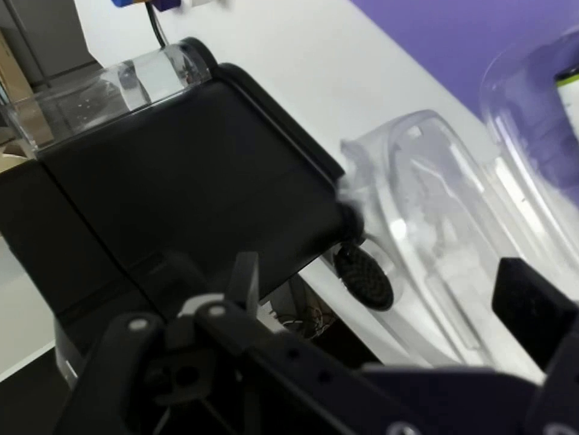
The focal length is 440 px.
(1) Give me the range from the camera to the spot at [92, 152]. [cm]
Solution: approx. 45.6 centimeters
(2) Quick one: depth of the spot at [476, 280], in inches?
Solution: approx. 15.3 inches
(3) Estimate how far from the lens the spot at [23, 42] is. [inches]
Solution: approx. 52.5 inches
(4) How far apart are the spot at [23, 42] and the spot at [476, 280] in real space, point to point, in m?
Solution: approx. 1.463 meters
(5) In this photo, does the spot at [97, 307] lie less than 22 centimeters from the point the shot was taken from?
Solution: no
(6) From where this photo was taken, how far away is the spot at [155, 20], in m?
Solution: approx. 0.623 meters
